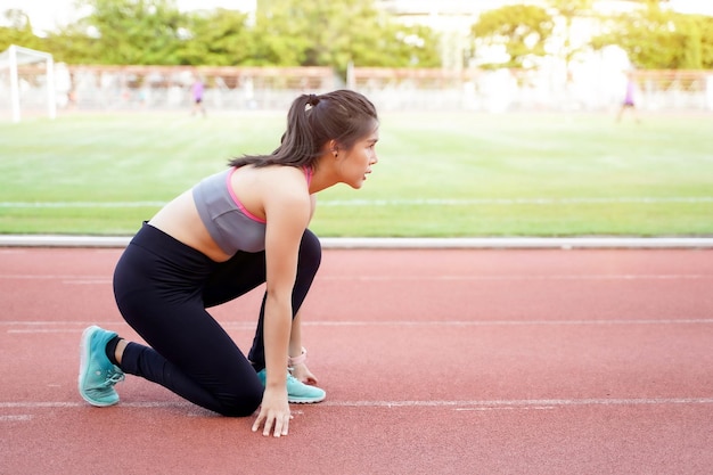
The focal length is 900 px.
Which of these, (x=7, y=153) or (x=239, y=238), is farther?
(x=7, y=153)

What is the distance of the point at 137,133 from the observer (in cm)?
2527

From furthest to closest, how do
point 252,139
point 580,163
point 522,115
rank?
point 522,115, point 252,139, point 580,163

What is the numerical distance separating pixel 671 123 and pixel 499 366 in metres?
30.2

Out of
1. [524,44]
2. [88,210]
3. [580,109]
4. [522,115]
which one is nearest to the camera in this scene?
[88,210]

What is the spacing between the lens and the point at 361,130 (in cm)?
366

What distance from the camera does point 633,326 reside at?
6.10 m

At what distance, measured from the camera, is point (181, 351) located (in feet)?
12.7

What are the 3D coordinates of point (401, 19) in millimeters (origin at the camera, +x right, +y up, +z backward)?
(3629, 17550, -72312)

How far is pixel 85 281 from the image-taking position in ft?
24.5

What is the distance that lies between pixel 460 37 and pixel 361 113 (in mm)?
63053

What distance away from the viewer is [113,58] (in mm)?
54875

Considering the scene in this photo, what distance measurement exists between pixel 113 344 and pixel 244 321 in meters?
2.04

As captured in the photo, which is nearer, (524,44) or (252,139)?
(252,139)

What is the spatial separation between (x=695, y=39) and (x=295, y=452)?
6537 centimetres

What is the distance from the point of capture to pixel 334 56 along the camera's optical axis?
5800 centimetres

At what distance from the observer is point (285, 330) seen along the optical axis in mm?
3707

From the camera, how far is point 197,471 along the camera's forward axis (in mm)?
3518

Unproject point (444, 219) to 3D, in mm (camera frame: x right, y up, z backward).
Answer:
(1144, 236, -11617)

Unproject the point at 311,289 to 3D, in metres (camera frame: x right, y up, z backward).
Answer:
(-0.37, -0.43, -7.30)

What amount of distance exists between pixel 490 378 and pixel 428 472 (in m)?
1.37

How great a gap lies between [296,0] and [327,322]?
5396 cm

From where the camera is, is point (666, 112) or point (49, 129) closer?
point (49, 129)
